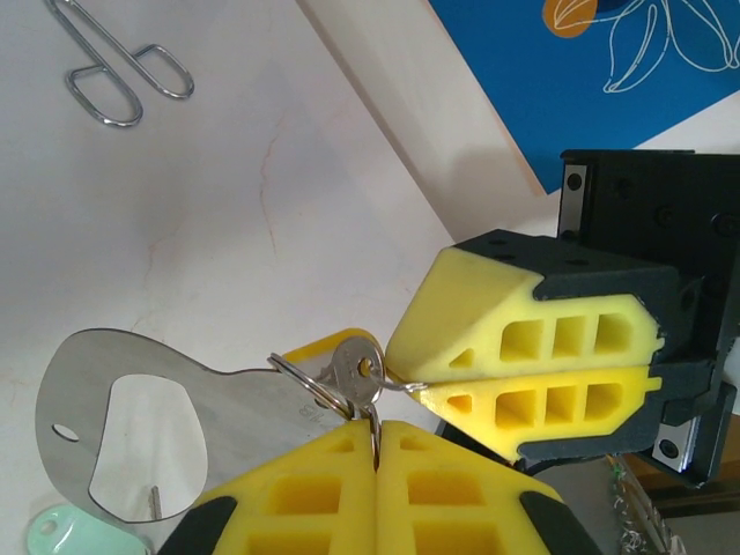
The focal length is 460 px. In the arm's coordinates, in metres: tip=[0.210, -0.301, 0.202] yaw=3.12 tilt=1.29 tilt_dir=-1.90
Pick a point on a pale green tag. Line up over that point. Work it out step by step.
Pale green tag: at (52, 534)
Where the gripper would land: below the image
Gap right in the image: about -0.007 m
Gap up in the image: about 0.007 m
Image right, in the arm's axes = (cos(yaw), sin(yaw)) = (cos(3.12), sin(3.12)) = (-1.000, 0.022)
Image up, in the arm's axes = (-sin(yaw), cos(yaw)) = (-0.022, -1.000)
Move = gap right * image right + gap up * image up = -0.007 * (-1.000, 0.022) + 0.007 * (-0.022, -1.000) = (0.007, -0.007) m
Goal = tip + move = (0.210, -0.301) + (0.007, -0.007) = (0.217, -0.308) m
Distance to move = sqrt(0.007^2 + (-0.007)^2) = 0.010 m
Lined up before moving (within 0.02 m)? 0.010 < 0.02, so yes
